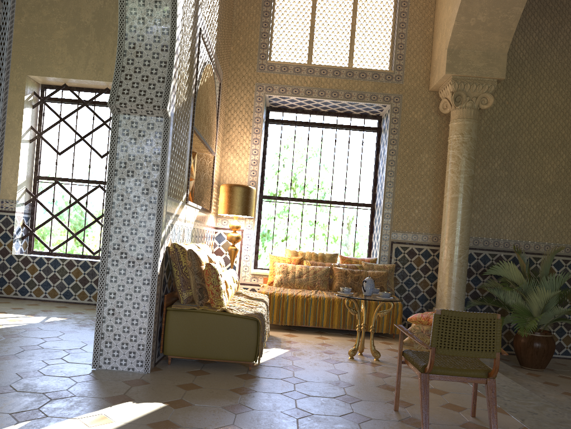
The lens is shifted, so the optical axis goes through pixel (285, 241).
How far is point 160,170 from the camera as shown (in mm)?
5961

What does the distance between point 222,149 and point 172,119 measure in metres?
4.77

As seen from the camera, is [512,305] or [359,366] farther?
[512,305]

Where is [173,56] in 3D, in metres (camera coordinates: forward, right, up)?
(5.95, -1.35, 2.23)

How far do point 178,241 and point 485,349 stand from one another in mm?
4401

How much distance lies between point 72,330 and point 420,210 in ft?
24.4

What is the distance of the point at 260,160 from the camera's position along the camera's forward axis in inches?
442

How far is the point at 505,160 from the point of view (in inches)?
434

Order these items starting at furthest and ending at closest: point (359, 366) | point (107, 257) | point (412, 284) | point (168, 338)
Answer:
point (412, 284)
point (359, 366)
point (168, 338)
point (107, 257)

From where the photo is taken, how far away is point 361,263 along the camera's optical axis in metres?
10.8

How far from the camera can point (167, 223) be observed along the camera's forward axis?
6362 mm

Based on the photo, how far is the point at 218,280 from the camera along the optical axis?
655 centimetres

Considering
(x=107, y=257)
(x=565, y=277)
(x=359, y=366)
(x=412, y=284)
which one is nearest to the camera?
(x=107, y=257)

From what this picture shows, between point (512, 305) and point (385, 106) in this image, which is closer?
point (512, 305)

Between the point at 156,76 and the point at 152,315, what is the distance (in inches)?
113

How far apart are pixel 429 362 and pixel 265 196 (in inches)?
311

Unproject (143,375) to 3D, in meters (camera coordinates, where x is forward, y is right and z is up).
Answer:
(5.89, -1.70, -1.58)

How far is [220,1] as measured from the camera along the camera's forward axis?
916 cm

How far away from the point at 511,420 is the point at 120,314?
181 inches

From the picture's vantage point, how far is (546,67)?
11035 millimetres

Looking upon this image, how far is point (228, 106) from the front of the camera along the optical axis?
11.0 metres

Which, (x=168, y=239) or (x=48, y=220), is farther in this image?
(x=48, y=220)

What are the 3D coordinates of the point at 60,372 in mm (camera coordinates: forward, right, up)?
(5716, -2605, -1511)
